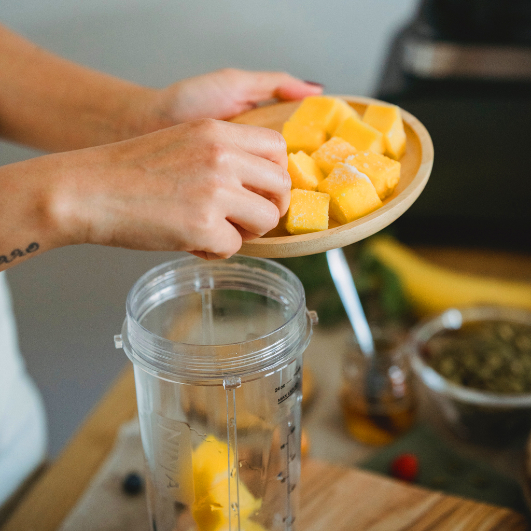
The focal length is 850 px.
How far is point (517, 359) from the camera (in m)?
0.792
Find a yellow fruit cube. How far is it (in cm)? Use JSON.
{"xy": [349, 193], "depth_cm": 50.0}
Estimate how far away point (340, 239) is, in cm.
48.1
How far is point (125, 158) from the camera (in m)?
0.446
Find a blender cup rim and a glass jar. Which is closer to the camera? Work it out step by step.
Blender cup rim: at (209, 355), depth ~ 46.9 cm
Glass jar: at (377, 390), depth ~ 76.3 cm
Comparison: 46.9 < 76.3
Answer: blender cup rim
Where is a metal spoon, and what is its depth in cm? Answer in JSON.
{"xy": [357, 322], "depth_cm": 80.1}
